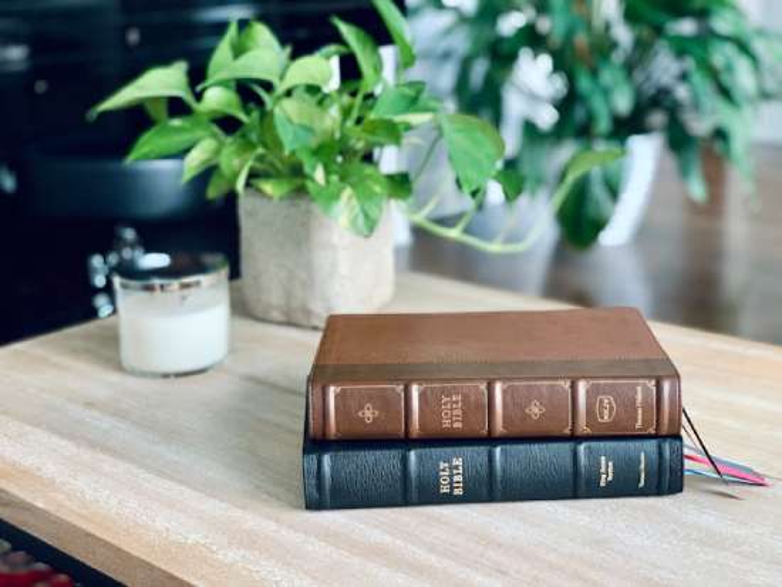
The camera is separated from the stacked book at (x=491, y=408) by 115 centimeters.
Between the book spine at (x=486, y=471) and the spot at (x=145, y=293), the greater distance from the camera belongs to the spot at (x=145, y=293).
The glass candle jar at (x=172, y=313) and the spot at (x=599, y=452) sit about 38 centimeters from each other.
